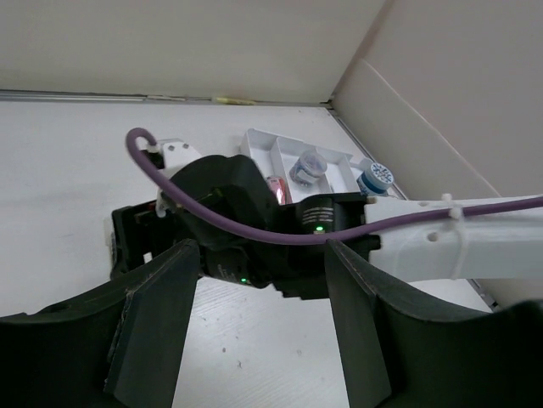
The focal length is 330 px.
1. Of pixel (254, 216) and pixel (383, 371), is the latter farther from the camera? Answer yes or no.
no
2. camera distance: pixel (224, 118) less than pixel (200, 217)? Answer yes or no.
no
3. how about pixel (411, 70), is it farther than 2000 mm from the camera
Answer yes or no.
no
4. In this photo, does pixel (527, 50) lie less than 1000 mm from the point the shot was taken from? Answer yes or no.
yes
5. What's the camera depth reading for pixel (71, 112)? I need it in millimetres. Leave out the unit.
564
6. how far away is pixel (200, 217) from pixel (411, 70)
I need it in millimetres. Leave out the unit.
788
